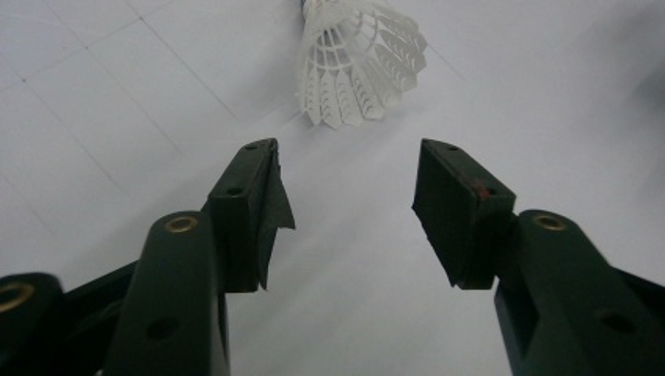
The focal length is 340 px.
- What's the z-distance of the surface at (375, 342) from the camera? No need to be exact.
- 15 cm.
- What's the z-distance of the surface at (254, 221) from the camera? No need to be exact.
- 8 cm.
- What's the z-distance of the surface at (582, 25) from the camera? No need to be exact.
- 23 cm.
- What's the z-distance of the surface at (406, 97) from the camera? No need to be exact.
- 19 cm.
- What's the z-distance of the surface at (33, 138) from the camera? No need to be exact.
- 15 cm.
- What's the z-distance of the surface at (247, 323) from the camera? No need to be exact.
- 15 cm.
